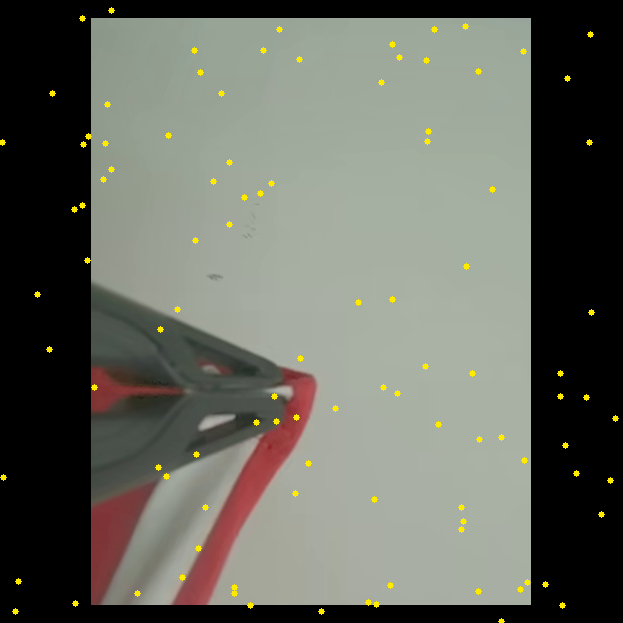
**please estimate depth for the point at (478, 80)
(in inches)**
15.5 in

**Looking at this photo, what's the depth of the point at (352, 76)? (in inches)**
15.8 in

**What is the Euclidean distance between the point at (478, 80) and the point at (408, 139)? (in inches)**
2.3 in

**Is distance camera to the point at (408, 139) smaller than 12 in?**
no

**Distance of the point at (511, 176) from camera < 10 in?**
no

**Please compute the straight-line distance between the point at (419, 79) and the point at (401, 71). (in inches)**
0.5 in

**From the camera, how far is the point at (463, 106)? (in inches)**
15.7 in

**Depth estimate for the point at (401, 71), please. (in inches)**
15.7 in

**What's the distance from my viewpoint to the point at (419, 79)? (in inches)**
15.7 in

